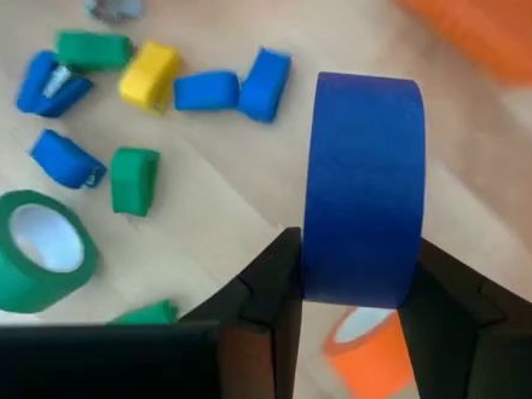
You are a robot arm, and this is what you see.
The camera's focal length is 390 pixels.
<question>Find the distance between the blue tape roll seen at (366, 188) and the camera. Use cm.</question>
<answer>Roughly 8.0 centimetres.</answer>
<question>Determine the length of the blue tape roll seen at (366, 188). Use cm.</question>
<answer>I make the blue tape roll seen at (366, 188) about 5.4 centimetres.</answer>
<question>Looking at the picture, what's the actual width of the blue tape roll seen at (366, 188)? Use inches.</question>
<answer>Just about 0.9 inches.</answer>
